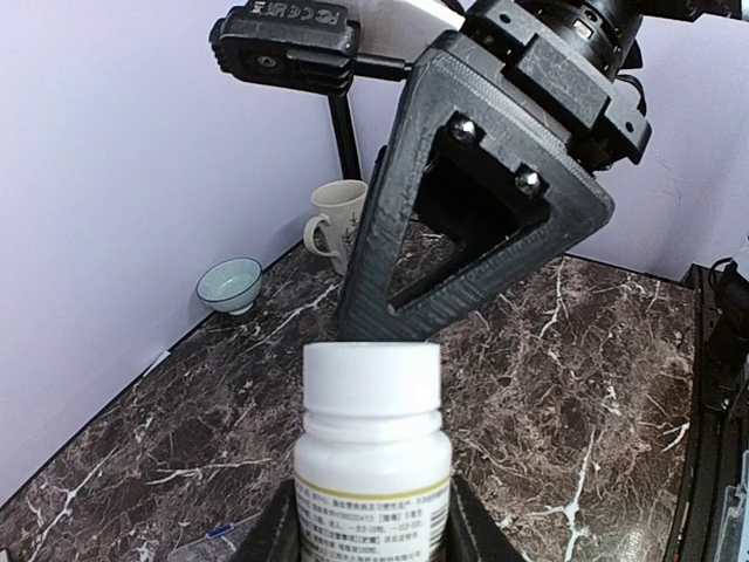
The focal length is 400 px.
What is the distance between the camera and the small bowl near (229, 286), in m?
I'd estimate 0.65 m.
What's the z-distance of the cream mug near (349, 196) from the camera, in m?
Estimated at 0.64 m.
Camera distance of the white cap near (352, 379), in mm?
It's about 69 mm away.
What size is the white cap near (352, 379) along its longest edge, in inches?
I'd put the white cap near (352, 379) at 1 in.
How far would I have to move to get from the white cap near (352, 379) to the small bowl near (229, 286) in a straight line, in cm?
I get 62 cm.
